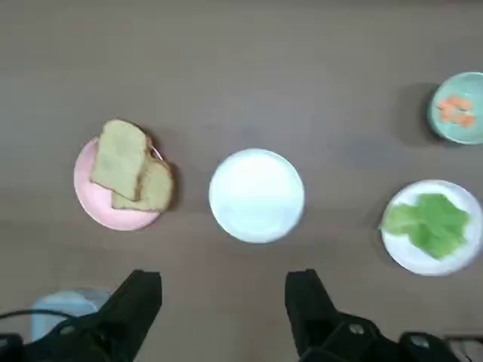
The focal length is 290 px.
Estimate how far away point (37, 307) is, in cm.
58.5
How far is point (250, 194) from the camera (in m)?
0.573
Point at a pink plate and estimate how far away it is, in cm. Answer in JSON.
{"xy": [94, 197], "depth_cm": 61.0}
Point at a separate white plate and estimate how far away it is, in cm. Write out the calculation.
Pixel: (257, 195)
Opposite edges: (209, 195), (303, 195)
Apparent size = 303 - 209 = 94 px
Actual size ≈ 18.6 cm
Distance = focal length * actual size / apparent size = 290 * 18.6 / 94 = 57.4 cm
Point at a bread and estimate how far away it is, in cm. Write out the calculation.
Pixel: (123, 145)
Opposite edges: (114, 191), (129, 123)
Apparent size = sqrt((129 - 114)^2 + (191 - 123)^2) = 70 px
Actual size ≈ 13.7 cm
Distance = focal length * actual size / apparent size = 290 * 13.7 / 70 = 56.8 cm
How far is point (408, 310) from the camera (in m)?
0.590
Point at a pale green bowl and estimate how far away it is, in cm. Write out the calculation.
Pixel: (463, 84)
Opposite edges: (455, 75), (455, 142)
Apparent size = 142 - 75 = 67 px
Actual size ≈ 12.1 cm
Distance = focal length * actual size / apparent size = 290 * 12.1 / 67 = 52.4 cm
